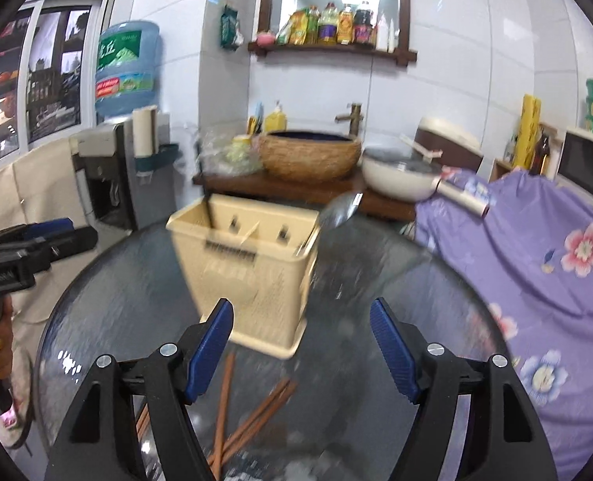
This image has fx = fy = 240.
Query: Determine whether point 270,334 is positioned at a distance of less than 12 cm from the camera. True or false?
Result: false
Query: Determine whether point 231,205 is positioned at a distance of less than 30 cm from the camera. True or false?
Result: true
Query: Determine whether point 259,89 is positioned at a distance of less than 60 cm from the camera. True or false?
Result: false
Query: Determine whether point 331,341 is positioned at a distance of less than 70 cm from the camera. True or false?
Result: true
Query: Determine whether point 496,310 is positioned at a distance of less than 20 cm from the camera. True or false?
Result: false
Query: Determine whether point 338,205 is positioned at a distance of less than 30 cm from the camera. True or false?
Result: true
